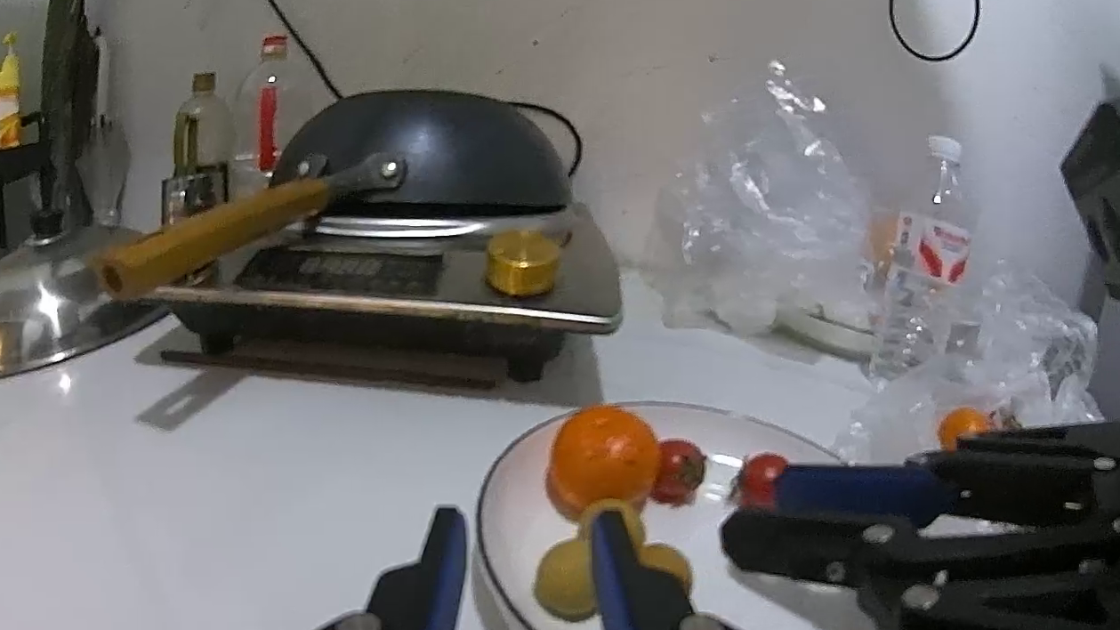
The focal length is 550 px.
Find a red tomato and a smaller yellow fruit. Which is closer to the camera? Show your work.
Red tomato: pixel (683, 464), depth ~ 22.2 cm
Smaller yellow fruit: pixel (564, 588), depth ~ 16.1 cm
Comparison: 16.1 < 22.2
Closer: smaller yellow fruit
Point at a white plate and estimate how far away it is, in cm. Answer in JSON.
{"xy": [806, 621], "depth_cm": 17.0}
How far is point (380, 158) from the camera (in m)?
0.376
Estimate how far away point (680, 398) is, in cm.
35.0
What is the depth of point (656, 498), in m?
0.229
